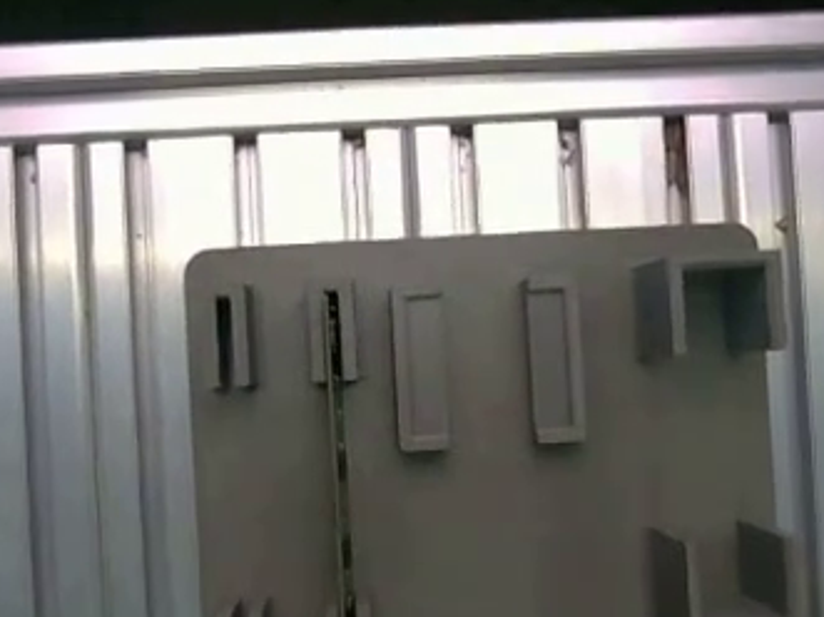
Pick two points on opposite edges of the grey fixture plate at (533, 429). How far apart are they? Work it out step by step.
Physical size ≈ 20.5 cm
Edge pixels: (202, 554), (773, 521)
Size in pixels = √((773 − 202)² + (554 − 521)²) = 572 px
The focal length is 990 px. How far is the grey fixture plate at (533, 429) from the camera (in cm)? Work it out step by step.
Distance from the camera = focal length × physical size / size in pixels = 990 × 20.5 / 572 = 35.5 cm
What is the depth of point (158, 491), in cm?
35.5
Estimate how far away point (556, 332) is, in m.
0.34
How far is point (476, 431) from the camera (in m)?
0.35
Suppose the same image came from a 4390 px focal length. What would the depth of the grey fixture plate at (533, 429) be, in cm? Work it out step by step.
Distance from the camera = focal length × physical size / size in pixels = 4390 × 20.5 / 572 = 157.3 cm
